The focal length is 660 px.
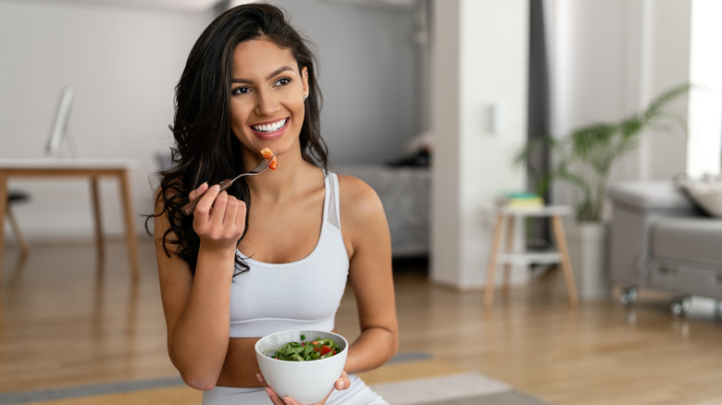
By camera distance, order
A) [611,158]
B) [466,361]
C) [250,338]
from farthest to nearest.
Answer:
[611,158], [466,361], [250,338]

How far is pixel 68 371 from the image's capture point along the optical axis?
7.50ft

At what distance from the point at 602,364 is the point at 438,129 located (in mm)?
1921

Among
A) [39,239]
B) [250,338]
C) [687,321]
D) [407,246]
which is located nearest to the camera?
[250,338]

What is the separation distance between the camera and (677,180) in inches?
136

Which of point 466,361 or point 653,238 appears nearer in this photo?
point 466,361

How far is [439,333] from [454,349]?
254 millimetres

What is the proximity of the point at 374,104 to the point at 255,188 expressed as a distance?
6286mm

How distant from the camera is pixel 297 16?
279 inches

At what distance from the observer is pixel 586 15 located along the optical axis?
4.93 metres

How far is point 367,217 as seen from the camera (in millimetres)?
1126

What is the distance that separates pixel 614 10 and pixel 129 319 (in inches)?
151

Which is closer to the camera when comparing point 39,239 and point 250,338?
point 250,338

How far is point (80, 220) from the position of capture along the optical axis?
21.6 ft

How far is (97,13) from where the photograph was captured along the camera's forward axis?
6.58 meters

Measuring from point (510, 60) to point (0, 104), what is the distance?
4967 mm

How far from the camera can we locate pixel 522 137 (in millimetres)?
3945

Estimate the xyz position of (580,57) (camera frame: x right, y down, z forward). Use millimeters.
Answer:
(1674, -1103, 5000)

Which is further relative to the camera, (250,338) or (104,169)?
(104,169)

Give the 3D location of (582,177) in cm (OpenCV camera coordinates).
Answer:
(163, -18, 482)

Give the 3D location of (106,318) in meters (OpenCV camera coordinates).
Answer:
(-1.19, 0.54, 3.07)

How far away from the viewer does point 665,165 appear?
4266 mm

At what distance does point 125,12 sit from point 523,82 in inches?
178
